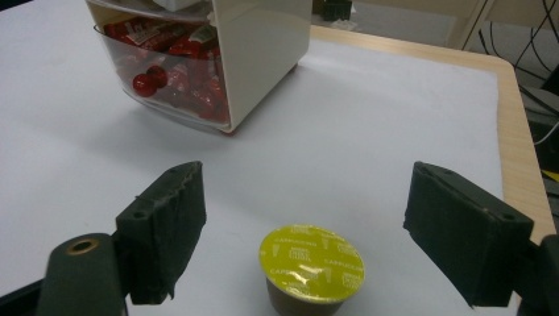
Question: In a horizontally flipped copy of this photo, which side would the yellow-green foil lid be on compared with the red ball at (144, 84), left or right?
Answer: left

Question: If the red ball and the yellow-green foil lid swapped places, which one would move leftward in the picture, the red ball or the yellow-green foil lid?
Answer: the yellow-green foil lid

